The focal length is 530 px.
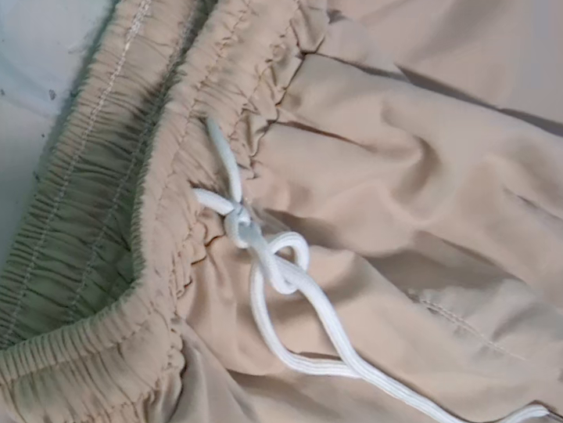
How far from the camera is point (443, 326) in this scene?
0.825ft

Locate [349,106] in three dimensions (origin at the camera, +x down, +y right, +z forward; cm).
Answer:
(-3.8, 2.3, 25.0)

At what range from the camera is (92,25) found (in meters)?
0.197

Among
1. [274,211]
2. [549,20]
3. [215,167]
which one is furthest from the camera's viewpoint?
[549,20]

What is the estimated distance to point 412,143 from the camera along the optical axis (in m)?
0.272

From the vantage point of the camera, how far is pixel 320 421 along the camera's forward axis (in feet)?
0.708

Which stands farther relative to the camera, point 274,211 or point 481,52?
point 481,52

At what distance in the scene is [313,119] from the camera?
0.240 meters

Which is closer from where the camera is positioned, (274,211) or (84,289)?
(84,289)

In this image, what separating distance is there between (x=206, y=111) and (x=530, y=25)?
19.1 cm

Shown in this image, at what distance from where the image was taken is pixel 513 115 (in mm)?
336

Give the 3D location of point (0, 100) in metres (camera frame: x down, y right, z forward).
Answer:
(-0.038, -0.095, 0.169)

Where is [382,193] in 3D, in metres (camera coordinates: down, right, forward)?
(-0.005, 0.039, 0.265)

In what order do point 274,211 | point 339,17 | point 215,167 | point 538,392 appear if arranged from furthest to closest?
1. point 538,392
2. point 339,17
3. point 274,211
4. point 215,167

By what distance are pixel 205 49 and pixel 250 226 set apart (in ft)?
0.224

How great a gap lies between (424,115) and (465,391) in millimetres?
113

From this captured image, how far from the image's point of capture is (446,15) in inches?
12.12

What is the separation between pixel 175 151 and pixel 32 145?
5.1 centimetres

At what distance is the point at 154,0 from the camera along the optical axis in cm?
21.5

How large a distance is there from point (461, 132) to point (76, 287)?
0.189 m

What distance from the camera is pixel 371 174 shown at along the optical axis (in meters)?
0.257

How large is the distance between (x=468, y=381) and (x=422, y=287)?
1.75 inches

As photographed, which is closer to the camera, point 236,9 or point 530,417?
point 236,9
